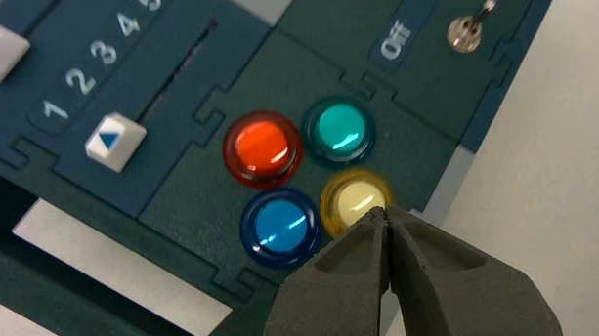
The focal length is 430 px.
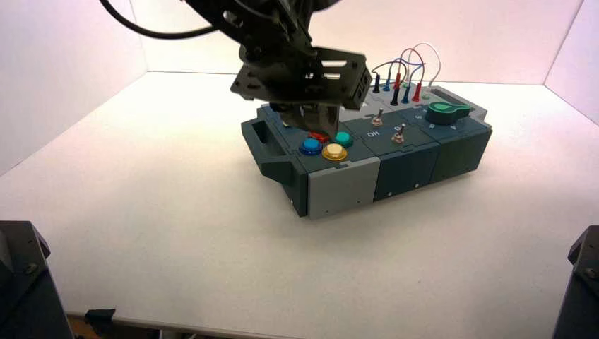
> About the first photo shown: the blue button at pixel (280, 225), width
about 3.1 centimeters
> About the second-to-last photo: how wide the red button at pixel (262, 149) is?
about 3.2 centimeters
